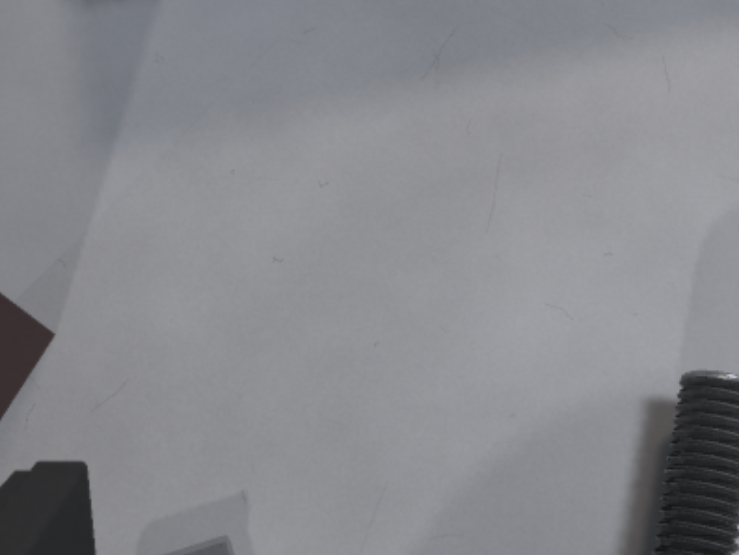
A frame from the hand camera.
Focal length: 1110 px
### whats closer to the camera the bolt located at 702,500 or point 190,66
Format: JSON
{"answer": "bolt located at 702,500"}

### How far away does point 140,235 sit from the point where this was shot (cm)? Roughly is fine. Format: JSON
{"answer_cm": 25}

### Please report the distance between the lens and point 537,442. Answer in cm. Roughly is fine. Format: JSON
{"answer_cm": 23}

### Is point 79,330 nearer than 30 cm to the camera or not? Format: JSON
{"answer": true}

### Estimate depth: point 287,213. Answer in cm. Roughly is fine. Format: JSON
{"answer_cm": 25}

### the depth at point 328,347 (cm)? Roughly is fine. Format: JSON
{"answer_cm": 24}

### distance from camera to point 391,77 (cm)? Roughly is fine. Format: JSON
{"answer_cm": 26}

